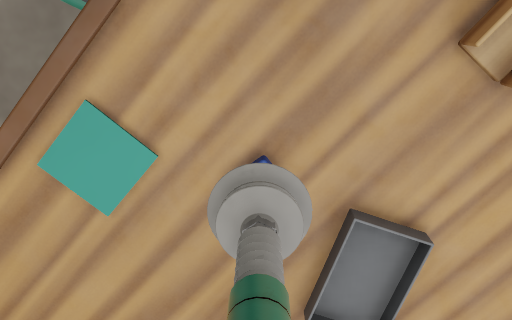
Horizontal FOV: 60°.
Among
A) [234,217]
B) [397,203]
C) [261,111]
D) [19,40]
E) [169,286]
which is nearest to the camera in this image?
[234,217]

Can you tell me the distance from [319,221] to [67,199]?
0.27 metres

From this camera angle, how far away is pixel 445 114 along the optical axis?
1.450 ft

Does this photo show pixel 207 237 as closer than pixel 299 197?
No

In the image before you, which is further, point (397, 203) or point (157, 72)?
point (397, 203)

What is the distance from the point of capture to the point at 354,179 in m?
0.47

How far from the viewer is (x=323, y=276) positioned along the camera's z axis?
19.15 inches

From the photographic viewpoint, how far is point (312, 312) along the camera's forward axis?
48.7 centimetres

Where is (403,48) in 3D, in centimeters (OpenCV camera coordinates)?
(14.1, -10.6, 42.3)

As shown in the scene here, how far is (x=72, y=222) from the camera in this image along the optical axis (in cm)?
48.7

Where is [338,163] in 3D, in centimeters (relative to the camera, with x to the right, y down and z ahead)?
(8.6, 0.4, 46.0)

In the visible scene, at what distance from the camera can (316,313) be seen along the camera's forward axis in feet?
1.69

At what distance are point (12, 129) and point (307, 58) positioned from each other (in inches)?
11.93

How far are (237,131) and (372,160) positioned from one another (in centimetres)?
14.3

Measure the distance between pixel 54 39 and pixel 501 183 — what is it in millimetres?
1210

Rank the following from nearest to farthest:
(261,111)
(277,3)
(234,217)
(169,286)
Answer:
(234,217) < (277,3) < (261,111) < (169,286)

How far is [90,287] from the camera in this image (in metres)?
0.51

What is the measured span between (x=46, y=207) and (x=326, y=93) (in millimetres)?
323

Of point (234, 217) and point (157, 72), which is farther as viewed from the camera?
point (157, 72)

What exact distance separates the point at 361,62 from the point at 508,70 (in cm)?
13.8

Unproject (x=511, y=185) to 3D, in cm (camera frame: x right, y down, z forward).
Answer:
(26.8, 2.7, 46.5)

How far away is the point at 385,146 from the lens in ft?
1.49

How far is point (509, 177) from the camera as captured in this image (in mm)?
462
